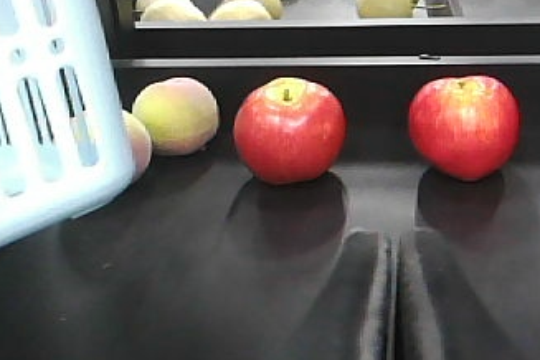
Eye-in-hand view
Prompt: If the image is split into two equal columns numbered 0 and 1 from the right, which holds the red apple at (464,119), column 1 or column 0?
Response: column 0

Prompt: Facing the same way as the lens, would the basket at (23,86) be off to your right or left?
Response: left

